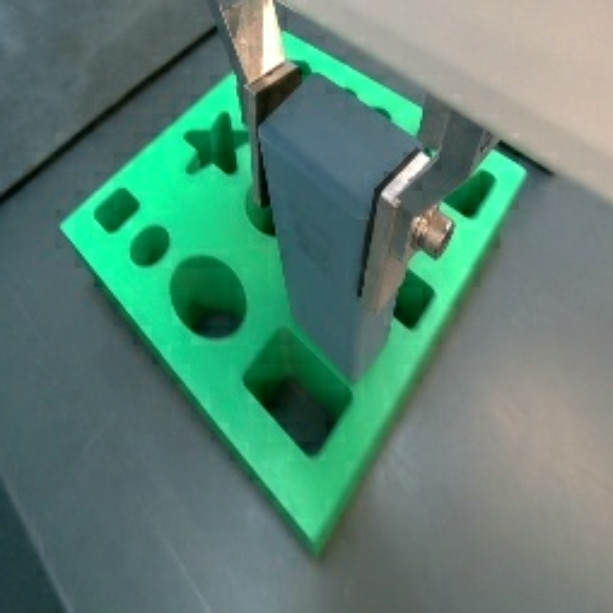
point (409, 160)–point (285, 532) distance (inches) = 7
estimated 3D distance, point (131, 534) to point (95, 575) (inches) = 1
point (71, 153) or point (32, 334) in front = point (32, 334)
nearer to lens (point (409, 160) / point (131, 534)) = point (409, 160)
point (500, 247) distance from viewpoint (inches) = 12
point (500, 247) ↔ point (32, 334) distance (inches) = 14
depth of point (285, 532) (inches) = 8
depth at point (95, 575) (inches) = 8
